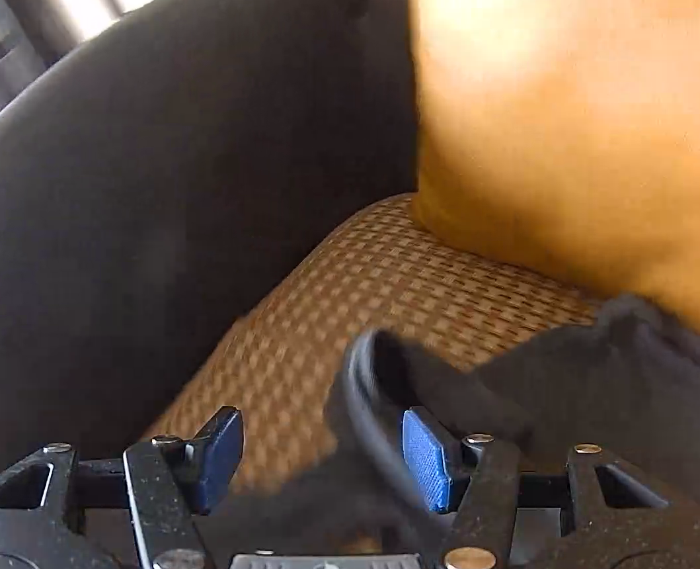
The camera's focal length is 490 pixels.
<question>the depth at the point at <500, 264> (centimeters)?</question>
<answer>~37.8 cm</answer>
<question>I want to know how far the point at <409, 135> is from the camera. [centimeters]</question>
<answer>~47.5 cm</answer>
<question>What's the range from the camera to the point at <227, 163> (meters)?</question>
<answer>~0.382 m</answer>
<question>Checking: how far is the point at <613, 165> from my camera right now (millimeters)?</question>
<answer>~267 mm</answer>
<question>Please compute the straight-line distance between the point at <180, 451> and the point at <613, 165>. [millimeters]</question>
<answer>~283 mm</answer>
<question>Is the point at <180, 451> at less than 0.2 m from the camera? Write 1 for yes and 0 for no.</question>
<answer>1</answer>
